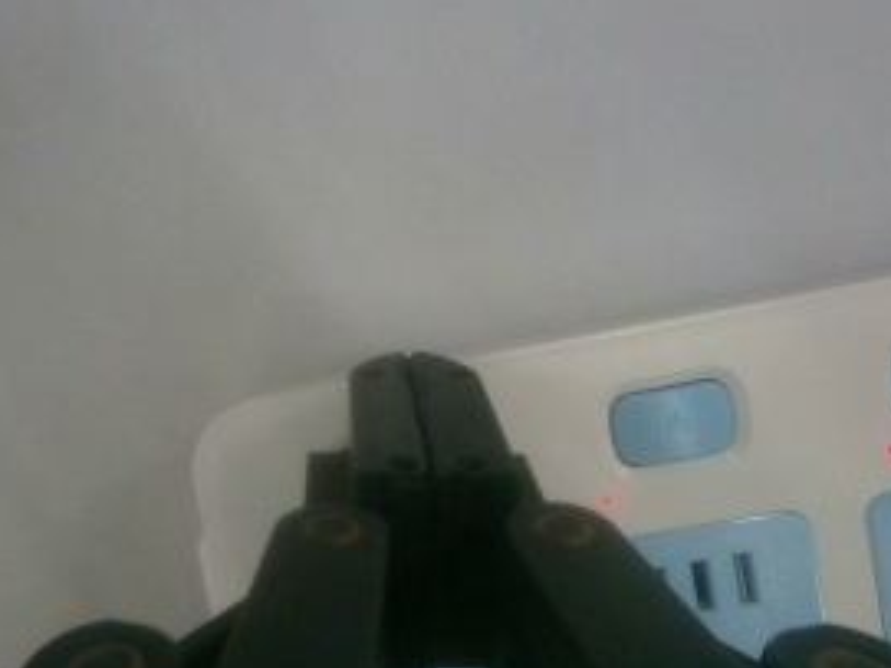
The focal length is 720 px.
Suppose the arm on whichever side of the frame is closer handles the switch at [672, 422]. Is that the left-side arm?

No

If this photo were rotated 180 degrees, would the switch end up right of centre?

No

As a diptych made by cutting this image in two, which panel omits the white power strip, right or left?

Left

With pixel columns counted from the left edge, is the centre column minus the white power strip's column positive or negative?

Negative

